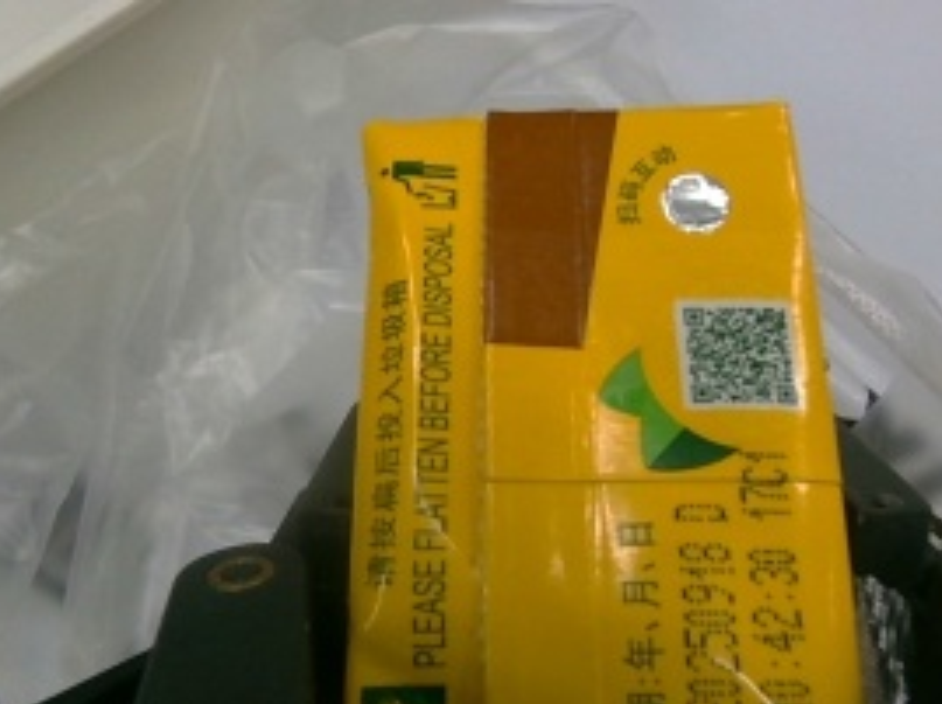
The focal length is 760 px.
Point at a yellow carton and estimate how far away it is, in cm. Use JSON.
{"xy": [604, 656], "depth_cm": 6.7}
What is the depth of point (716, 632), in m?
0.067
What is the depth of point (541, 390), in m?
0.073
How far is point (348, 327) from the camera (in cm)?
19.3
